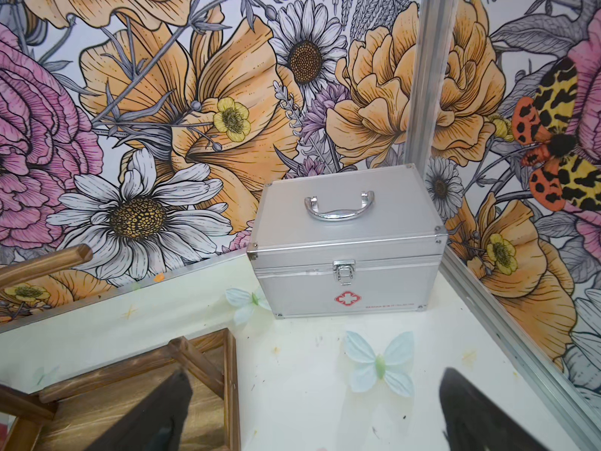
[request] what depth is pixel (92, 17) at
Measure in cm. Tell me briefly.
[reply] The camera is 32.8 centimetres from pixel (92, 17).
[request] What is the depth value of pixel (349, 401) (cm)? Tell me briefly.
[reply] The camera is 32.7 centimetres from pixel (349, 401).
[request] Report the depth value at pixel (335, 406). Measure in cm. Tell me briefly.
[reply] The camera is 32.6 centimetres from pixel (335, 406).
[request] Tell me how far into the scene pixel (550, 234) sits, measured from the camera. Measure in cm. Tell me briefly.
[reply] About 30.6 centimetres from the camera.
